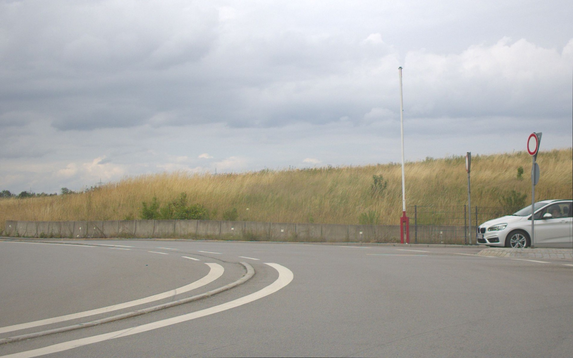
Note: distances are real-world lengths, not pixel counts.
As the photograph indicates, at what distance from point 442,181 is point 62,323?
1537 inches

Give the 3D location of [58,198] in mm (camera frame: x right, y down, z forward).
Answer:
(-11973, 1216, 54138)

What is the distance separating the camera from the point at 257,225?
39.7m

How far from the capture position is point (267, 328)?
1112cm

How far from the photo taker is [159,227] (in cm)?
4170

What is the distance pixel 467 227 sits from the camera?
38.4 m

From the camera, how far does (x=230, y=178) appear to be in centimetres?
5268

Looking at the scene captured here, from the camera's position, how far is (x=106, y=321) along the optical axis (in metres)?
11.6

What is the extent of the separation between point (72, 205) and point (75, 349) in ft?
137

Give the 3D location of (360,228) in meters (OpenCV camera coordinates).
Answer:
(2.88, 2.03, 38.83)

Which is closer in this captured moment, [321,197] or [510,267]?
[510,267]

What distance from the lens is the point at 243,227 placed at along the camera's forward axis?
131ft

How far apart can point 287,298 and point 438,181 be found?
36.4 m

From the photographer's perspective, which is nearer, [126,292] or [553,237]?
[126,292]

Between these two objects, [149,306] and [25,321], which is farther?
[149,306]

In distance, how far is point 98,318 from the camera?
38.7 ft

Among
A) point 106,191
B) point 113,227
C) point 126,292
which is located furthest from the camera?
point 106,191

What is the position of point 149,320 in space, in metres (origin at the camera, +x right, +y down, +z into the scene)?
(-1.54, 1.64, 11.61)

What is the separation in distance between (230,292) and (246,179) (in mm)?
33214

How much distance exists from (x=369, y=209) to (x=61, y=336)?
33831mm

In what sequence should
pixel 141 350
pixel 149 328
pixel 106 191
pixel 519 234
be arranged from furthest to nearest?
pixel 106 191 > pixel 519 234 > pixel 149 328 > pixel 141 350

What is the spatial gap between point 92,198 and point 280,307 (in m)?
40.1

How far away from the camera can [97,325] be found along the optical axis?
11.3 meters
